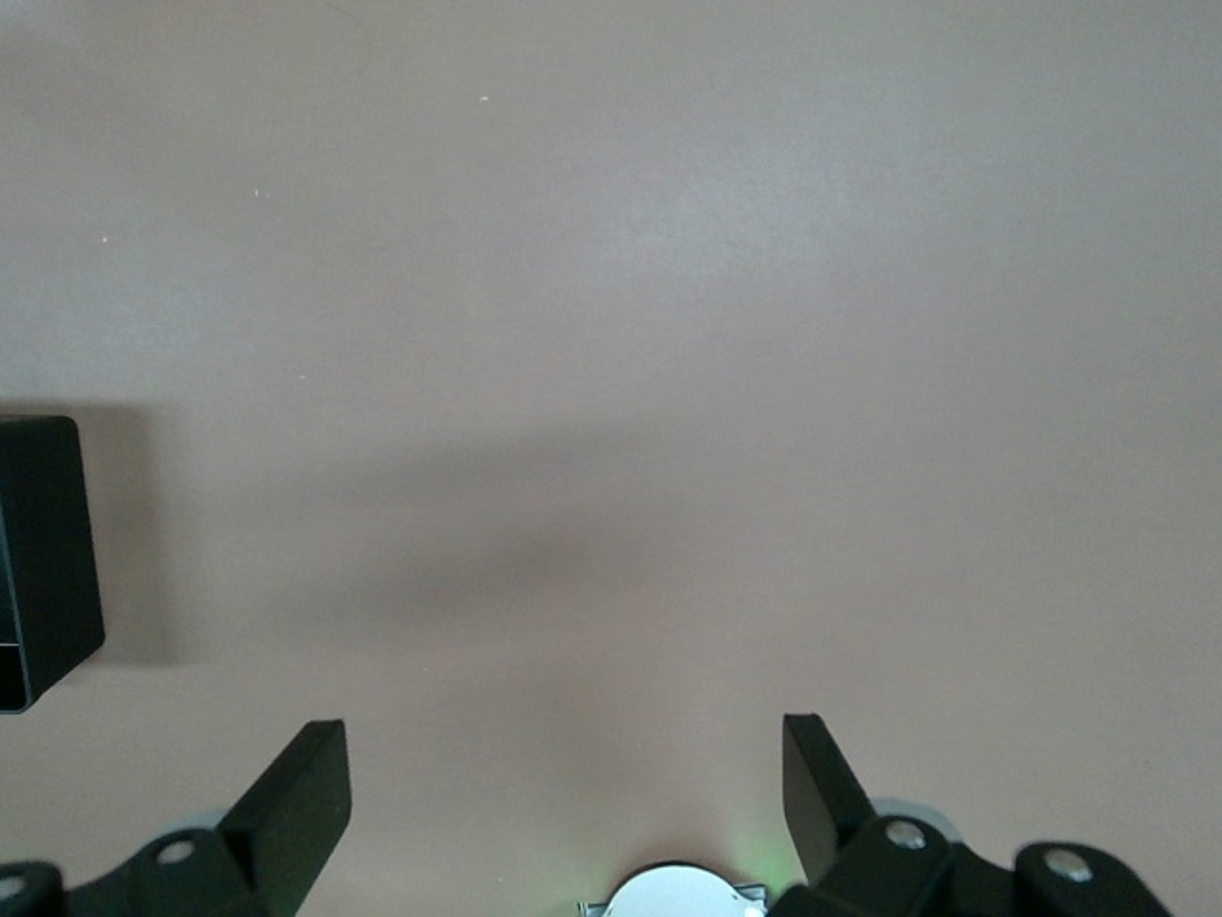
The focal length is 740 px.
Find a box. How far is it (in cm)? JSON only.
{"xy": [41, 554], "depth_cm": 60.7}
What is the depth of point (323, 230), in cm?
61.7
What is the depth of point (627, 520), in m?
0.66
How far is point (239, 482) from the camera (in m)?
0.66
